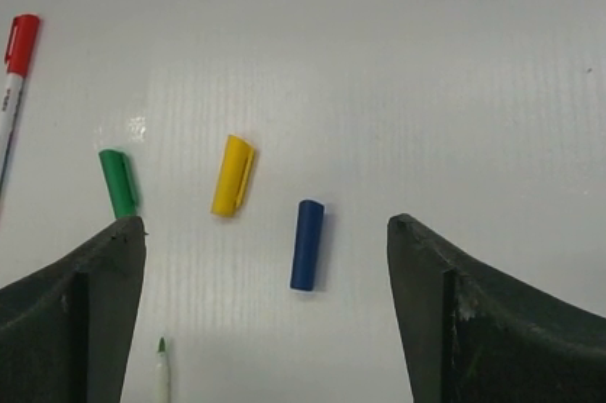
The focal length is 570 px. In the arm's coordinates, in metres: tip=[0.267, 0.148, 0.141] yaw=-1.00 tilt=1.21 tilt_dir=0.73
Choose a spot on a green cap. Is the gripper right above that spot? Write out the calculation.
Green cap: pixel (116, 165)
Going straight down, the gripper lands at: (372, 271)
Gap right in the image ≈ -0.136 m
Gap up in the image ≈ 0.061 m
Image right, in the arm's axes = (cos(yaw), sin(yaw)) = (cos(-1.00), sin(-1.00)) = (0.540, -0.841)
Image up, in the arm's axes = (-sin(yaw), cos(yaw)) = (0.841, 0.540)
Move = gap right · image right + gap up · image up = -0.136 · (0.540, -0.841) + 0.061 · (0.841, 0.540) = (-0.022, 0.147) m
Target = tip + move = (0.267, 0.148) + (-0.022, 0.147) = (0.245, 0.295) m
Length of the move = √((-0.022)² + 0.147²) = 0.149 m
Lined up (within 0.02 m)? 0.149 ≥ 0.02, so no
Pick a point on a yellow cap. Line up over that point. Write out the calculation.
Yellow cap: pixel (238, 152)
Going straight down, the gripper lands at: (372, 271)
Gap right in the image ≈ -0.063 m
Gap up in the image ≈ 0.061 m
Image right, in the arm's axes = (cos(yaw), sin(yaw)) = (cos(-1.00), sin(-1.00)) = (0.540, -0.841)
Image up, in the arm's axes = (-sin(yaw), cos(yaw)) = (0.841, 0.540)
Move = gap right · image right + gap up · image up = -0.063 · (0.540, -0.841) + 0.061 · (0.841, 0.540) = (0.017, 0.086) m
Target = tip + move = (0.267, 0.148) + (0.017, 0.086) = (0.284, 0.234) m
Length of the move = √(0.017² + 0.086²) = 0.088 m
Lined up to begin with (within 0.02 m)? 0.088 ≥ 0.02, so no
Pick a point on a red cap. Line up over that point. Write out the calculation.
Red cap: pixel (25, 25)
Going straight down, the gripper lands at: (372, 271)
Gap right in the image ≈ -0.213 m
Gap up in the image ≈ 0.163 m
Image right, in the arm's axes = (cos(yaw), sin(yaw)) = (cos(-1.00), sin(-1.00)) = (0.540, -0.841)
Image up, in the arm's axes = (-sin(yaw), cos(yaw)) = (0.841, 0.540)
Move = gap right · image right + gap up · image up = -0.213 · (0.540, -0.841) + 0.163 · (0.841, 0.540) = (0.022, 0.267) m
Target = tip + move = (0.267, 0.148) + (0.022, 0.267) = (0.289, 0.415) m
Length of the move = √(0.022² + 0.267²) = 0.268 m
Lined up to begin with (within 0.02 m)? 0.268 ≥ 0.02, so no
